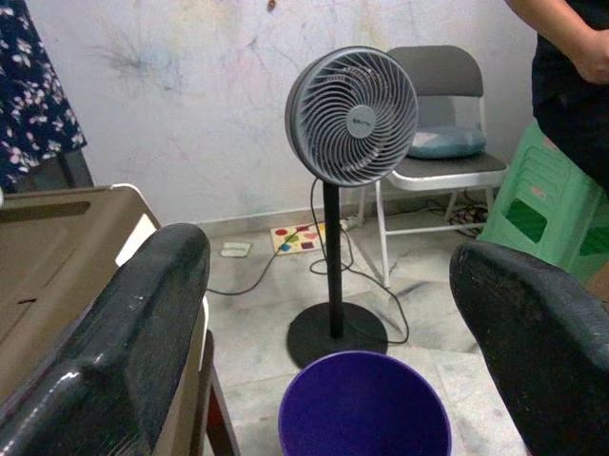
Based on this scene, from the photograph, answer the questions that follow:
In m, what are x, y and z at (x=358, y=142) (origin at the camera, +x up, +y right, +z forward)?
(0.167, 0.099, 0.737)

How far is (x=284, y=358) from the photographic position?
1070 mm

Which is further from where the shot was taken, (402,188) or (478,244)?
(402,188)

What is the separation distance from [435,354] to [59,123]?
1.211m

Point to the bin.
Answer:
[364, 404]

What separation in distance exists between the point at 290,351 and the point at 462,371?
1.507 ft

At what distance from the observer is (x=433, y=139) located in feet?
4.037

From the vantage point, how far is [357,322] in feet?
3.769

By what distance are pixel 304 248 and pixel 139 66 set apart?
0.860m

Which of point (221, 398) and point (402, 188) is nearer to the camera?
point (221, 398)

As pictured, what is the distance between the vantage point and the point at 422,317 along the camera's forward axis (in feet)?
3.873

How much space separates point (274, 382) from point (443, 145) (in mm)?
868

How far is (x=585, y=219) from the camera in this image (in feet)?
3.060

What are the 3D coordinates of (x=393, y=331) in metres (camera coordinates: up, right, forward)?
(-0.300, 0.257, 1.141)

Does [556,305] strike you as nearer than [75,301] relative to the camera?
Yes

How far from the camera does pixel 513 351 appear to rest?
0.251 ft

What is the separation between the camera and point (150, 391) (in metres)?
0.067

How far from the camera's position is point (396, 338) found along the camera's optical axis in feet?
3.660
